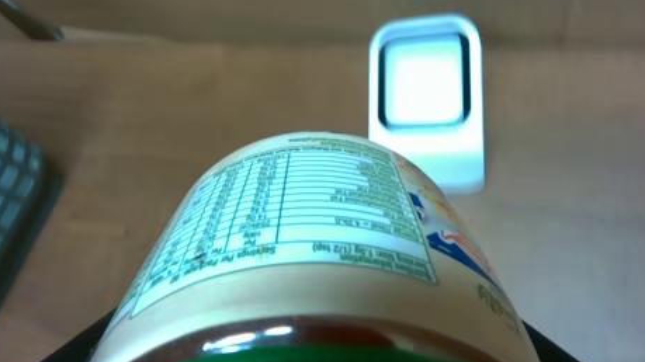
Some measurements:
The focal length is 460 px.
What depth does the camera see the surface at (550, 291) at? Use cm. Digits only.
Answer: 33.7
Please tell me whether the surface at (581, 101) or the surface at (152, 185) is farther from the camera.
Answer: surface at (152, 185)
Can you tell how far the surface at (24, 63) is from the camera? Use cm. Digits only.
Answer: 70.9
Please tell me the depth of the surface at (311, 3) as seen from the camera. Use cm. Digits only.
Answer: 47.1
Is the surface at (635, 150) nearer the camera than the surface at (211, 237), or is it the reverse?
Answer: surface at (211, 237)
